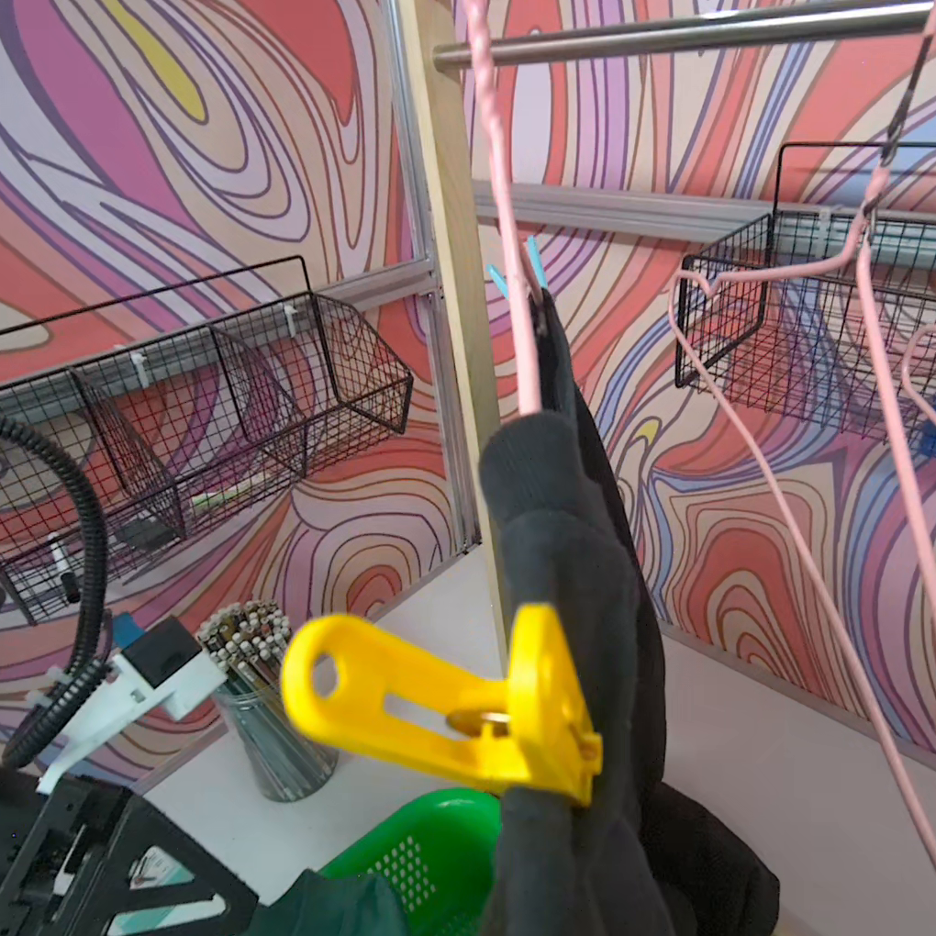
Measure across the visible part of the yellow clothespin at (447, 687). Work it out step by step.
True span ≈ 4.3 cm
Edges: (284, 664), (586, 708)
Apparent span = √((586 - 284)² + (708 - 664)²) = 305 px
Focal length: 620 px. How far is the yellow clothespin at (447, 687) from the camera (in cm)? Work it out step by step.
Depth = focal length · true span / apparent span = 620 · 4.3 / 305 = 8.7 cm
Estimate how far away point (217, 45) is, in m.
0.542
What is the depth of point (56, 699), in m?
0.291
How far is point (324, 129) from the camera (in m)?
0.637
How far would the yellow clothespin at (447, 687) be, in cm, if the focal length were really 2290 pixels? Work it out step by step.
Depth = focal length · true span / apparent span = 2290 · 4.3 / 305 = 32.3 cm
